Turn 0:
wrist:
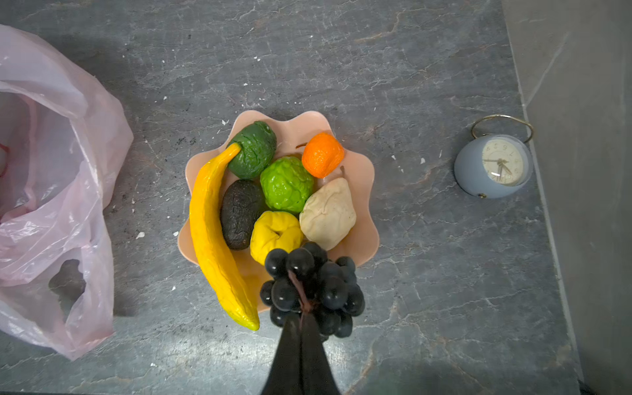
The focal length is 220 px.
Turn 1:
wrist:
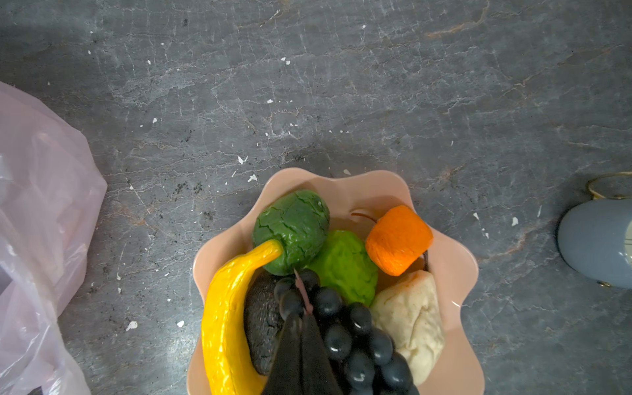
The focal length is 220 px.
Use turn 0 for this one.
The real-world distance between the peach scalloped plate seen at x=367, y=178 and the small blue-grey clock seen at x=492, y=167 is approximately 189 mm.
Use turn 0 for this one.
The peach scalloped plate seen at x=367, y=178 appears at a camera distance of 289 mm.
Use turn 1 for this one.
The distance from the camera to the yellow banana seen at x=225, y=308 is 172 mm.
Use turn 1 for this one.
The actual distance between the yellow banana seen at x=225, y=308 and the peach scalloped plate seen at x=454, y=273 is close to 198 mm.
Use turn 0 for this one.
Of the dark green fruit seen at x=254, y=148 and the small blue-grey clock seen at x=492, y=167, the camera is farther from the small blue-grey clock.
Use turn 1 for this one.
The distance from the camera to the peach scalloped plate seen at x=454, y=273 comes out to 198 mm.
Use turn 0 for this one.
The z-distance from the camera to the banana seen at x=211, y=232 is 260 mm.
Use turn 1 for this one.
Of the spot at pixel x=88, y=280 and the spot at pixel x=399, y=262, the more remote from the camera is the spot at pixel x=88, y=280.
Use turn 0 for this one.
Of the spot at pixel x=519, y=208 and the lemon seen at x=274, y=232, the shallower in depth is the lemon seen at x=274, y=232.
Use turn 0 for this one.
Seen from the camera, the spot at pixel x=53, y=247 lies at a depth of 267 mm.
